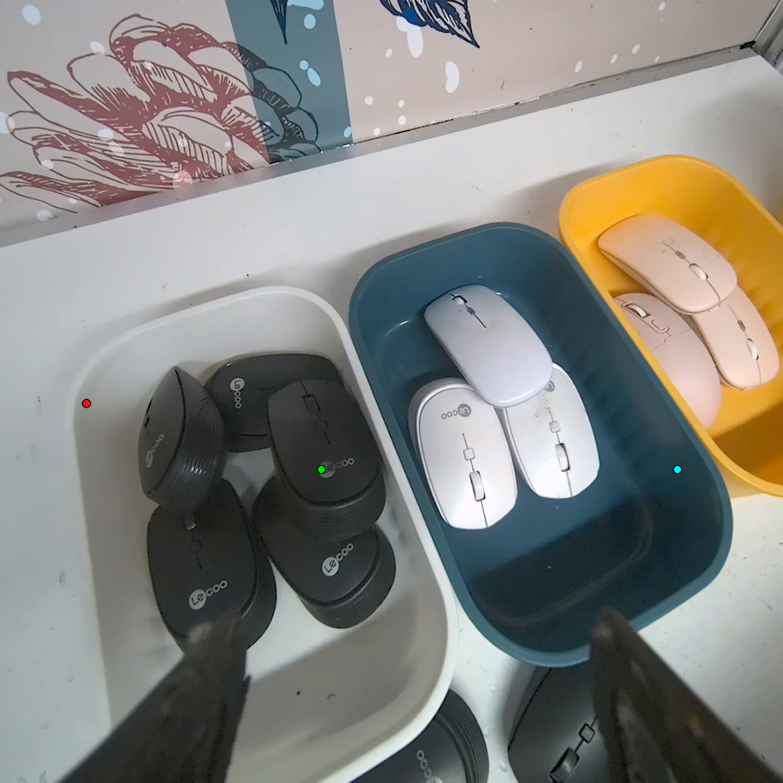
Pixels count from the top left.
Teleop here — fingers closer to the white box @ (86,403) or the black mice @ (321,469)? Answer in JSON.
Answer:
{"result": "black mice"}
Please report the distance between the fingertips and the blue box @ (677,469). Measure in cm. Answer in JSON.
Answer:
{"result_cm": 24.1}
